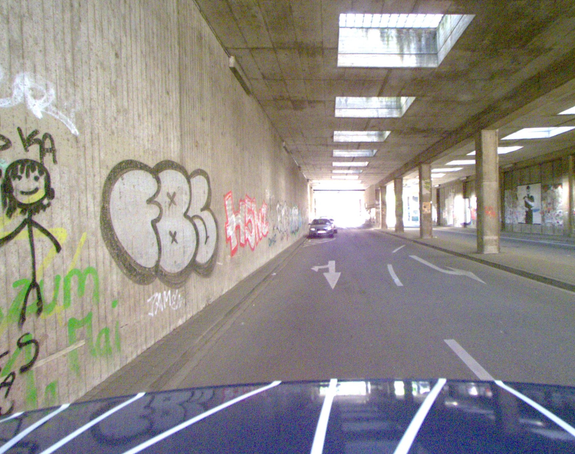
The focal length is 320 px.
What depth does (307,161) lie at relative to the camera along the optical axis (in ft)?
64.9

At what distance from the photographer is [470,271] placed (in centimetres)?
810

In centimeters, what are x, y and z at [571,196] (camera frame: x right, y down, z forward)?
(1554, -163, 1537)

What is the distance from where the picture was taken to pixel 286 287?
7798mm

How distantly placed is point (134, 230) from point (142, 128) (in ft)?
3.95

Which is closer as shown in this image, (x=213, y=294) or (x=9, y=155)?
(x=9, y=155)

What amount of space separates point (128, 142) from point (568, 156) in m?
21.0

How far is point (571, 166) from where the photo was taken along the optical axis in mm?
15329

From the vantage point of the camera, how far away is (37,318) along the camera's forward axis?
2627 mm

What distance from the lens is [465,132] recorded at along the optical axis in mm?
10721

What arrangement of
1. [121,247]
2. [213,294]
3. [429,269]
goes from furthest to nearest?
[429,269] > [213,294] > [121,247]

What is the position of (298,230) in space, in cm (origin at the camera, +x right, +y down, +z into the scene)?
(87, 24, 2076)

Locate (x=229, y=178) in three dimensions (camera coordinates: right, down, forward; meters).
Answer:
(-1.15, -1.01, 6.92)

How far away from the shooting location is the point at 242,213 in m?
7.85

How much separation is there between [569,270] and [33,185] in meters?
10.1

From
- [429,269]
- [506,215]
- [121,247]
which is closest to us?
[121,247]

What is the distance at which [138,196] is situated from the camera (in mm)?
3846

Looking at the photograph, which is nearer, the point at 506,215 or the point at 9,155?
the point at 9,155

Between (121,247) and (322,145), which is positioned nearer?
(121,247)

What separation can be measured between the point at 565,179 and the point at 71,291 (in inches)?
853

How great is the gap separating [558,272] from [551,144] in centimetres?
1124

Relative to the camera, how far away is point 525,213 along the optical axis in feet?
65.2

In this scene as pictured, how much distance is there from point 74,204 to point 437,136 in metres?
12.9
